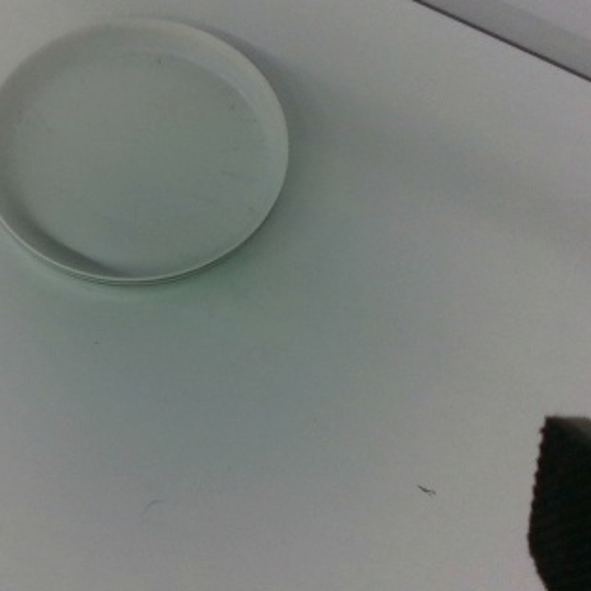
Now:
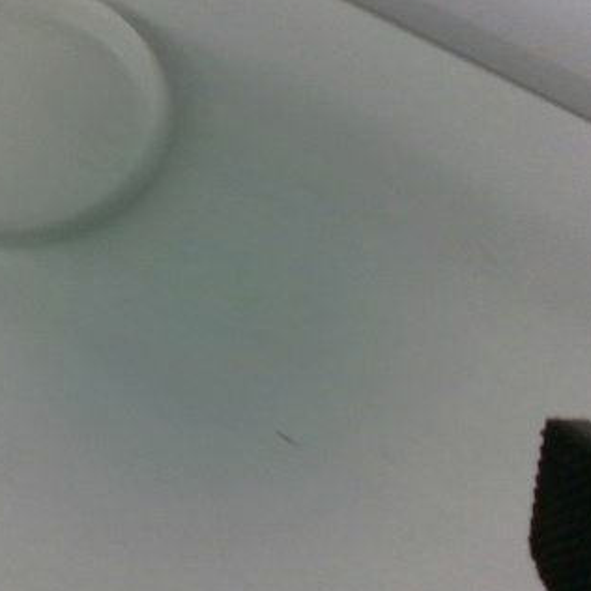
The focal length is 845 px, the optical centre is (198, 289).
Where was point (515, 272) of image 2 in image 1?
out of view
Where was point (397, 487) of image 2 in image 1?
hidden
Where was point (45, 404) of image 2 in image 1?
[203, 480]
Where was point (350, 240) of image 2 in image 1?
[502, 319]
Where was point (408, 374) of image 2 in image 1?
hidden
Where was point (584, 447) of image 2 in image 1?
on the gripper
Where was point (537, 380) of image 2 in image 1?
out of view
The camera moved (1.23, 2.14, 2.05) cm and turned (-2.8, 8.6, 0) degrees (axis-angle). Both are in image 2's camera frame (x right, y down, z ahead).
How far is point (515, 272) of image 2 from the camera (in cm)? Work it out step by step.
In image 1: out of view, so can't triangulate
Depth ≈ 51.0 cm
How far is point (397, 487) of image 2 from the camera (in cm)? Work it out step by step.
In image 1: hidden, so can't triangulate
Depth ≈ 44.9 cm
